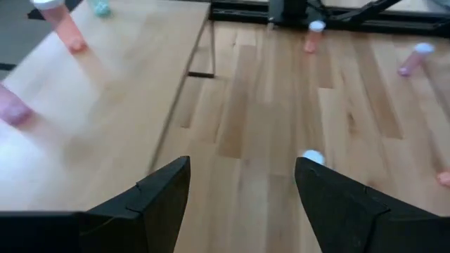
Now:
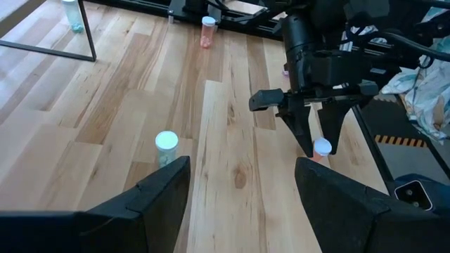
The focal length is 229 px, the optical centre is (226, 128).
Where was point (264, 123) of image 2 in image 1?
[389, 132]
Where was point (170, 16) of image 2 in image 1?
[270, 23]
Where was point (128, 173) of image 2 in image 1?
[268, 186]
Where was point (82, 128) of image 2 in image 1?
[220, 144]
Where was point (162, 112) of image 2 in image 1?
[285, 125]
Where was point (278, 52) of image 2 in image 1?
[389, 47]
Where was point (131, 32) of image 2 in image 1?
[237, 45]
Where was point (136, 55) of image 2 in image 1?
[247, 67]
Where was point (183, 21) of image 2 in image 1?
[281, 26]
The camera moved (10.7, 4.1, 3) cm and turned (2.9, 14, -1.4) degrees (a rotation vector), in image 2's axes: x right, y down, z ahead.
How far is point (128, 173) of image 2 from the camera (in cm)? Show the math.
Match in image 1: (268, 186)
Lens distortion: small
Without the rotation = (268, 186) rotated by (-2.9, -14, 1.4) degrees = (210, 198)
Shift in x = 210 - 128 = 82 px
Pixels from centre = 210 - 226 = -16 px
Depth = (focal length * move right - pixels from centre * move ahead) / shift = (229 * 10.7 - (-16) * 3) / 82 = (2450.3 - (-48)) / 82 = 2498.3 / 82 = 30.5 cm
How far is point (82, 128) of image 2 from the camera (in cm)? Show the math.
Match in image 1: (220, 144)
Lens distortion: small
Without the rotation = (220, 144) rotated by (-2.9, -14, 1.4) degrees = (162, 156)
Shift in x = 162 - 82 = 80 px
Pixels from centre = 162 - 226 = -64 px
Depth = (focal length * move right - pixels from centre * move ahead) / shift = (229 * 10.7 - (-64) * 3) / 80 = (2450.3 - (-192)) / 80 = 2642.3 / 80 = 33.0 cm
